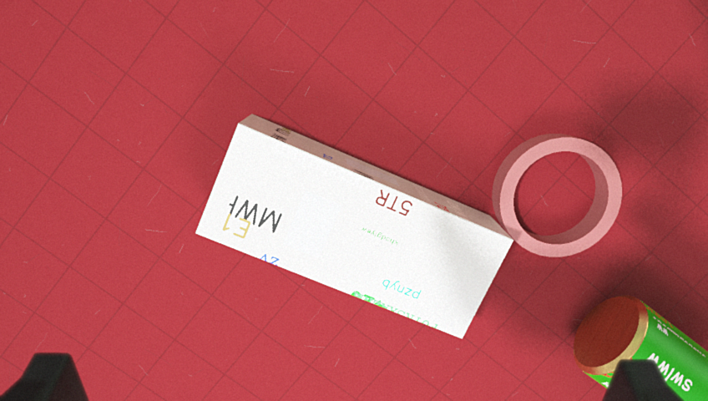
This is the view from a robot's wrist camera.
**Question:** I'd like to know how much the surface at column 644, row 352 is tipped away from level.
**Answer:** 14 deg

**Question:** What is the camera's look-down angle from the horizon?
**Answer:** 76 deg

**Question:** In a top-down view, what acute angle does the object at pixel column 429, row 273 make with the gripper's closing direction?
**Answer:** 23 deg

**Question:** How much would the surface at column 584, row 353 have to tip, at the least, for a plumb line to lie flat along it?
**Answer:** 0 deg

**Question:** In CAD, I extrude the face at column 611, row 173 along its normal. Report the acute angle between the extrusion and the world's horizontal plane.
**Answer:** 90 deg

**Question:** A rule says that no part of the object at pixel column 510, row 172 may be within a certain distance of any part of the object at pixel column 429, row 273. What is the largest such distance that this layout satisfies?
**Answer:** 0.5 cm

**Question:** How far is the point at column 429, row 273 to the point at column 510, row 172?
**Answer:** 10.5 cm

